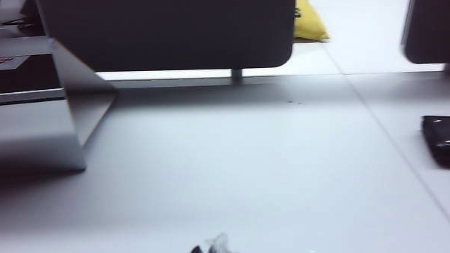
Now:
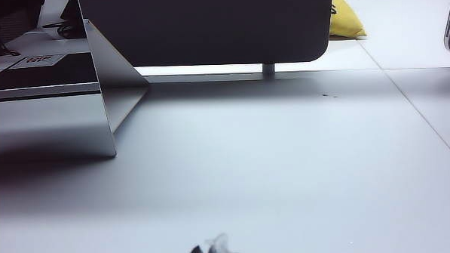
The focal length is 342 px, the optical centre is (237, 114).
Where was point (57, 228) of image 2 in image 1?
[30, 248]
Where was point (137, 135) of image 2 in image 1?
[107, 146]
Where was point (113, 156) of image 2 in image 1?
[83, 169]
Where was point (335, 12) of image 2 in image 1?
[299, 15]
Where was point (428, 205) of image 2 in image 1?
[381, 212]
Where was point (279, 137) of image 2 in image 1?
[247, 146]
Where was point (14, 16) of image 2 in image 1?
out of view
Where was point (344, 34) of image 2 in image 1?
[309, 37]
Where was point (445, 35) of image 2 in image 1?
[401, 42]
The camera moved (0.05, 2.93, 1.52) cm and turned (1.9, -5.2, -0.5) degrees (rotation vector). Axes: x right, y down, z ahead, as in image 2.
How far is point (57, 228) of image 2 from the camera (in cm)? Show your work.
In image 1: (30, 248)
Lens distortion: small
Without the rotation = (30, 248) rotated by (-1.9, 5.2, 0.5) degrees = (67, 253)
Shift in y = 253 - 228 = 25 px
Pixels from centre = 253 - 114 = 139 px
Depth = (focal length * move down - pixels from centre * move ahead) / shift = (342 * 2.93 - 139 * 1.52) / 25 = (1002.06 - 211.28) / 25 = 790.78 / 25 = 31.6 cm
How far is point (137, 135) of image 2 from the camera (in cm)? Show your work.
In image 1: (107, 146)
Lens distortion: small
Without the rotation = (107, 146) rotated by (-1.9, 5.2, 0.5) degrees = (141, 155)
Shift in y = 155 - 135 = 20 px
Pixels from centre = 155 - 114 = 41 px
Depth = (focal length * move down - pixels from centre * move ahead) / shift = (342 * 2.93 - 41 * 1.52) / 20 = (1002.06 - 62.32) / 20 = 939.74 / 20 = 47.0 cm
